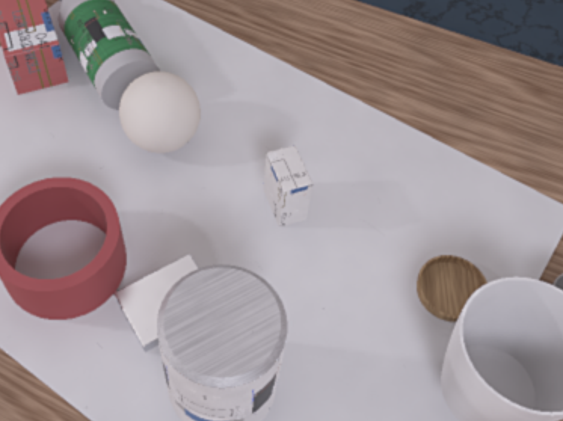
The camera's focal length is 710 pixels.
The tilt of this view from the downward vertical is 32°.
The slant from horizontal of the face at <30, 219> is 90°.
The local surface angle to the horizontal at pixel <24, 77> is 90°.
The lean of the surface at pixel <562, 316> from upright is 5°.
